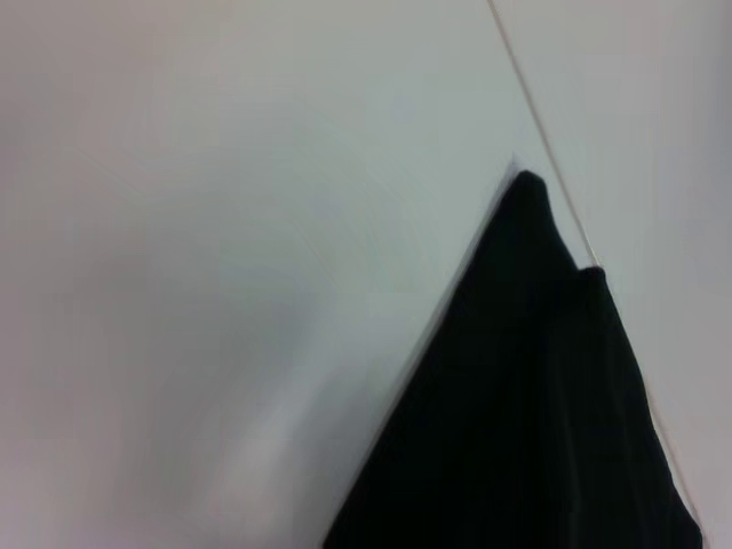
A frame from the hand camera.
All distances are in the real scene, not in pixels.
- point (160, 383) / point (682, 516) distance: 35.0 cm
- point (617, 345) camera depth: 30.4 cm
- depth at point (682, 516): 39.5 cm
